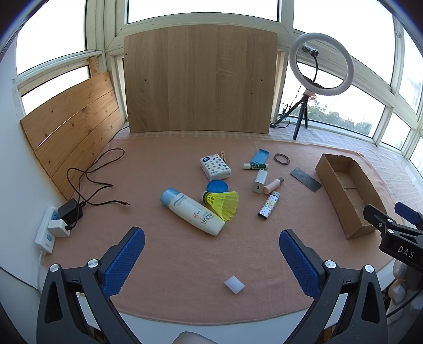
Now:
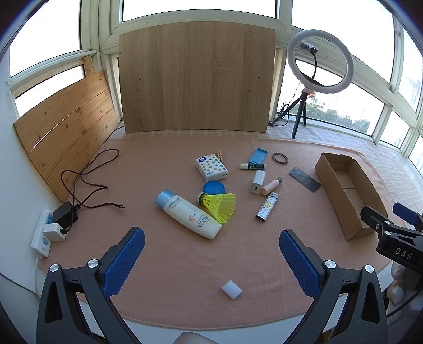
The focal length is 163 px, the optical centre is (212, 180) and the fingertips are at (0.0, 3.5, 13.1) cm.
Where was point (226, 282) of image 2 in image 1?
[229, 278]
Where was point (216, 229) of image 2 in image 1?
[220, 225]
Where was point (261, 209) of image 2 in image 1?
[263, 207]
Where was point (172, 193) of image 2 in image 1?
[177, 191]
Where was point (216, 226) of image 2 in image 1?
[220, 223]
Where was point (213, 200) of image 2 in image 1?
[217, 198]
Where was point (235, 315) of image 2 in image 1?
[238, 311]
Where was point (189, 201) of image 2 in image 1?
[193, 199]
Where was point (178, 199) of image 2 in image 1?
[182, 197]
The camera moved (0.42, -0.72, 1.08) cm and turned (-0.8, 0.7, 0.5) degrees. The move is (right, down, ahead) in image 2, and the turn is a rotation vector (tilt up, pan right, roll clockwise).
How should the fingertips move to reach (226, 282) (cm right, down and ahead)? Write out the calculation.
In image 1: (229, 278)
Lens distortion: too large to triangulate
Depth ~ 23.9 cm
Right of the camera ~ 2.4 cm
Down from the camera ~ 17.5 cm
From the fingertips = (right, down, depth) - fingertips = (2.4, 17.5, 23.9) - (0.0, 3.5, 13.1) = (2.4, 14.0, 10.8) cm
Between the fingers? no
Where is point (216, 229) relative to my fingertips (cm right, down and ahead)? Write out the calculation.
In image 1: (220, 225)
Lens distortion: small
Corrected for the turn = (220, 225) rotated by (0.8, -0.7, -0.5) degrees = (218, 222)
Disparity in y = 222 - 229 = -7 px, too small to triangulate
Depth ~ 29.5 cm
Right of the camera ~ 0.8 cm
Down from the camera ~ 9.0 cm
From the fingertips = (right, down, depth) - fingertips = (0.8, 9.0, 29.5) - (0.0, 3.5, 13.1) = (0.8, 5.5, 16.4) cm
Between the fingers? no
